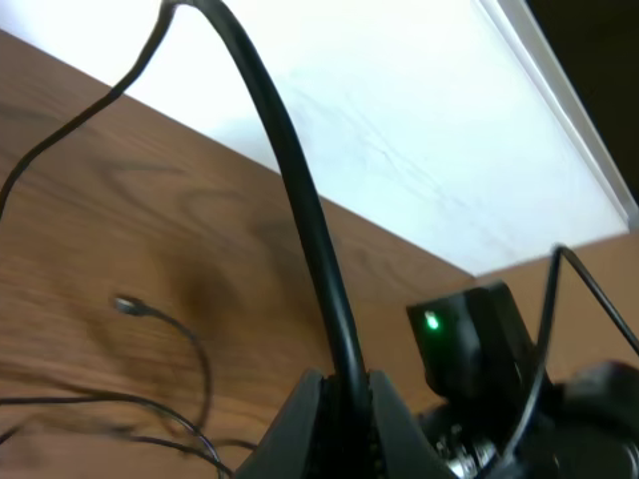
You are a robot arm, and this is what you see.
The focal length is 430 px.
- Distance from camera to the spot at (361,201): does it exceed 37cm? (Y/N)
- Y
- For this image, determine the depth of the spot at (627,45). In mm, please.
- Depth: 493mm.
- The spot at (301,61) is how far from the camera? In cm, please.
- Looks like 47.1cm.
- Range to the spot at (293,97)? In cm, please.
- The depth is 51.7cm.
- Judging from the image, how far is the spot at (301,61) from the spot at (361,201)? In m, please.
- It's about 0.311m.
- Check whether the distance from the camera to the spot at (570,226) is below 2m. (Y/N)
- Y
